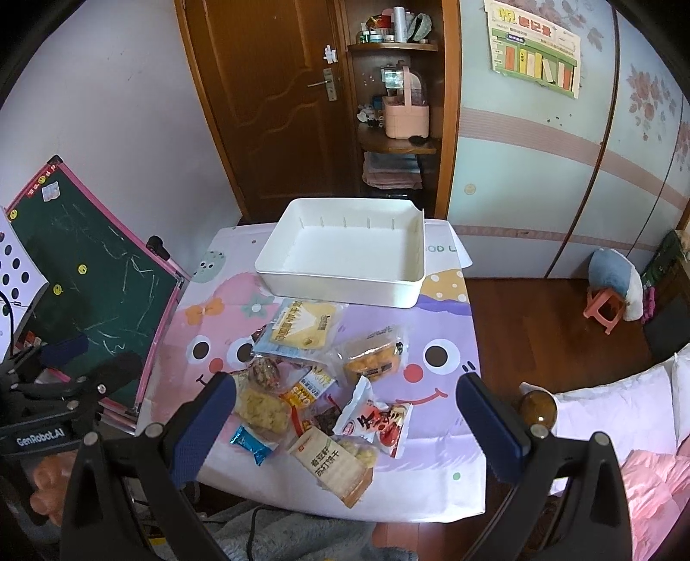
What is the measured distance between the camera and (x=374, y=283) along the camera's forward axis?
438 mm

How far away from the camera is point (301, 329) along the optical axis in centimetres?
43.5

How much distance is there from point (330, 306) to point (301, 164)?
4.277ft

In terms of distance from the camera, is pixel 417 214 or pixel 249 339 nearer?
pixel 249 339

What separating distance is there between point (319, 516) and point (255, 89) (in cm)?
173.3

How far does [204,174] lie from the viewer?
1297 mm

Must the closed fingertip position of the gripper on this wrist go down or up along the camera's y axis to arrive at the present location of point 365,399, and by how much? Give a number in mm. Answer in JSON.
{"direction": "down", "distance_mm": 100}

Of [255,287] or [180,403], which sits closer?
[180,403]

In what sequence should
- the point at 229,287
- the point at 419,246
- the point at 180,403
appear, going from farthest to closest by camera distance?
the point at 229,287 → the point at 419,246 → the point at 180,403

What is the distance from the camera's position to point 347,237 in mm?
627

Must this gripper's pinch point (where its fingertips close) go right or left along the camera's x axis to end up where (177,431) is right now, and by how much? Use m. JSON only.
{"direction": "left", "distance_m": 0.056}

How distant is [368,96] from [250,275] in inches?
47.61

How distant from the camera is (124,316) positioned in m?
0.58

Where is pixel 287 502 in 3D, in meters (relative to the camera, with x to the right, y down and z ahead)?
(-0.088, 0.312, 0.304)

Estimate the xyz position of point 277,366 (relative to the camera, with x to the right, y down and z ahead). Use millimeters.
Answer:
(-117, 118, 431)

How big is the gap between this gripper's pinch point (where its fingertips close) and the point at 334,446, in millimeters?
255

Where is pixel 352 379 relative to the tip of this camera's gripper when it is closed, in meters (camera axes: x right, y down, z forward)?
(0.007, 0.082, 0.237)

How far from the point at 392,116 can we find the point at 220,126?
1109 millimetres

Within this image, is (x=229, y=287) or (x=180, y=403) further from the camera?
(x=229, y=287)

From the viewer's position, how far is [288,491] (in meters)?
0.32

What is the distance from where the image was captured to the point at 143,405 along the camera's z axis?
41.1 cm

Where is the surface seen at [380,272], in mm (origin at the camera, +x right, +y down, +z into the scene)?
(72, -52, 553)

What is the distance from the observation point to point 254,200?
171.8 cm

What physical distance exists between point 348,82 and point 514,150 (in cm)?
89.1

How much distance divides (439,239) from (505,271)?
0.95 metres

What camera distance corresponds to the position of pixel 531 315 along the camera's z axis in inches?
46.25

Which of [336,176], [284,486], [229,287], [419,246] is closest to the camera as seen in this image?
[284,486]
